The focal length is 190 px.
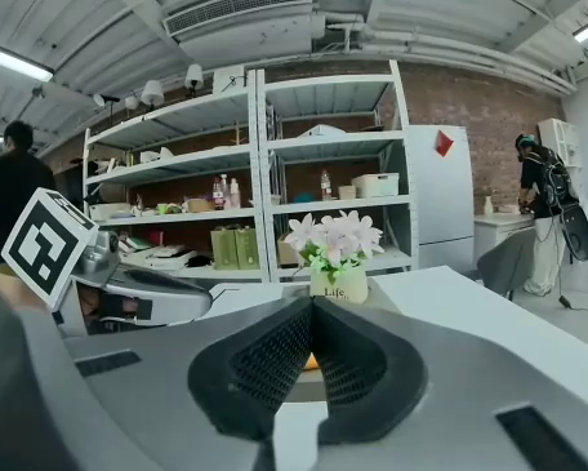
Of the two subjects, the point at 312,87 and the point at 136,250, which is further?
the point at 136,250

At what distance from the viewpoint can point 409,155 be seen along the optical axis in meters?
1.033

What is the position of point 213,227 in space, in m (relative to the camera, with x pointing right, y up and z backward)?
(-0.823, 0.064, -1.946)

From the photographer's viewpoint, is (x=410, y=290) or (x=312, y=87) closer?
(x=410, y=290)

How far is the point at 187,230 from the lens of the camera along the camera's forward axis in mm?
1991

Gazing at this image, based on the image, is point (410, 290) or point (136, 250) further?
point (136, 250)

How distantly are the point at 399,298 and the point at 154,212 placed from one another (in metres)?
1.787

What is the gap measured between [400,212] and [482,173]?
1.331 meters

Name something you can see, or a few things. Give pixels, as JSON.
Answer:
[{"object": "screwdriver", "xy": [308, 361]}, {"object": "flower pot", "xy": [339, 284]}]

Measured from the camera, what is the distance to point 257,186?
3.956 ft

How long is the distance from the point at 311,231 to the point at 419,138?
1257 mm

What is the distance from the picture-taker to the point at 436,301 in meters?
0.409

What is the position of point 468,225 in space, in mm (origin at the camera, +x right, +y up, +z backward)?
(1268, 29, -1114)

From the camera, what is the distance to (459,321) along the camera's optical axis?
12.34 inches

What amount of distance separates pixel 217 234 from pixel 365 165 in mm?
1387

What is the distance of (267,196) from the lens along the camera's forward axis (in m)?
1.219

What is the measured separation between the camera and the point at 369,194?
3.698 ft

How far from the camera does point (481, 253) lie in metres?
1.316
